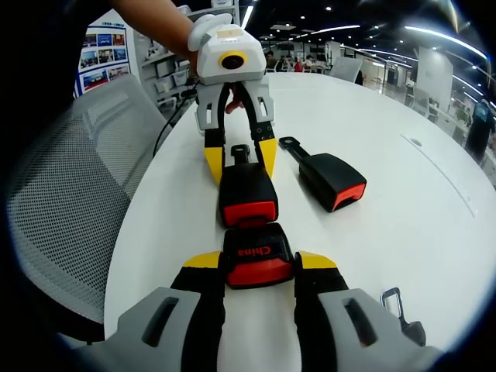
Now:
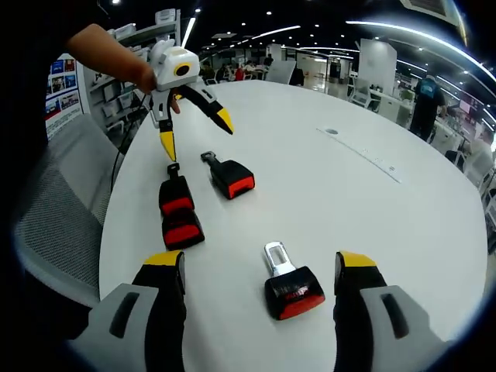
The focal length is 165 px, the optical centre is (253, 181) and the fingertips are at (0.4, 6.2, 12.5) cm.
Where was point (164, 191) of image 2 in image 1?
[229, 183]
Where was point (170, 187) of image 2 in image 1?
[239, 180]
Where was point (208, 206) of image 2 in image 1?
[297, 217]
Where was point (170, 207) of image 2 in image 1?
[240, 212]
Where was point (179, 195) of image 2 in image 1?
[257, 196]
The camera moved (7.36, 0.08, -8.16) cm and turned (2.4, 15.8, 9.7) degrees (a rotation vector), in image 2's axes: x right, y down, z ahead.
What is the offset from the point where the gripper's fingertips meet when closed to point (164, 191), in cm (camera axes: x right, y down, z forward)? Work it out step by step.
Same point in image 1: (229, 183)
Lens distortion: too large to triangulate
Estimated depth ≈ 22.4 cm
Right of the camera ≈ -13.5 cm
Down from the camera ≈ 1.4 cm
Offset = (right, down, depth) - fingertips = (-13.5, 1.4, 22.4) - (0.4, 6.2, 12.5) = (-13.9, -4.8, 9.9) cm
Between the fingers? no
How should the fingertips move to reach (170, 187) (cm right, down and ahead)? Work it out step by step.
Same point in image 1: (239, 180)
Lens distortion: too large to triangulate
Estimated depth ≈ 23.0 cm
Right of the camera ≈ -12.7 cm
Down from the camera ≈ 0.9 cm
Offset = (right, down, depth) - fingertips = (-12.7, 0.9, 23.0) - (0.4, 6.2, 12.5) = (-13.1, -5.3, 10.5) cm
Between the fingers? no
